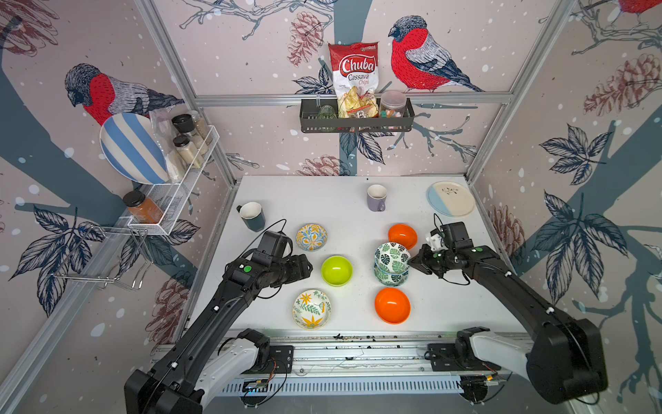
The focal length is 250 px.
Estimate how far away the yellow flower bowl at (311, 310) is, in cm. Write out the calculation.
Edges: (294, 301), (328, 318)
Real size ~ 12.1 cm
Size in pixels = sqrt((328 - 294)**2 + (318 - 301)**2) = 38 px
Depth = focal length * real size / size in pixels = 250 * 12.1 / 38 = 79.6 cm
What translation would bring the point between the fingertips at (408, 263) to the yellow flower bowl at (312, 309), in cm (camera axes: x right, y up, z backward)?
-32.1, -15.1, 0.7
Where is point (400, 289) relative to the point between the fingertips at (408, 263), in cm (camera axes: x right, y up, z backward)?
-2.2, -9.6, -2.3
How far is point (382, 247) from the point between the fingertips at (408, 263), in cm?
10.2
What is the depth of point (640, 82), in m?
0.564
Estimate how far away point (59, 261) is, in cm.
52.1
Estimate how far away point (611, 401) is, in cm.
64.6
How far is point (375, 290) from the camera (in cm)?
87.9
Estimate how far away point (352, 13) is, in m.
0.774
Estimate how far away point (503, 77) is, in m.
0.911
